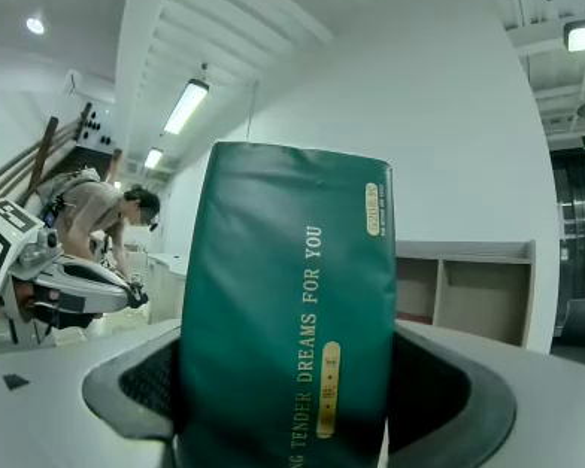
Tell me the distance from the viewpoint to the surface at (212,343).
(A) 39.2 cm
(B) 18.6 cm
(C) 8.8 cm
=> (C)
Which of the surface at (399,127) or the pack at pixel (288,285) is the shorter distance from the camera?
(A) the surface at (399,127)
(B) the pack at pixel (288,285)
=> (B)
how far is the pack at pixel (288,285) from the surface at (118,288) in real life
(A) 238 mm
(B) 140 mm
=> (A)
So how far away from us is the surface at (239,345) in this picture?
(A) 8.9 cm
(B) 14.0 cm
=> (A)
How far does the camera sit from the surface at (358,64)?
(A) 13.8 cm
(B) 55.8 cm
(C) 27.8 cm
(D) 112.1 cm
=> (D)
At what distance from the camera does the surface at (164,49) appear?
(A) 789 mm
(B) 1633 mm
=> (B)
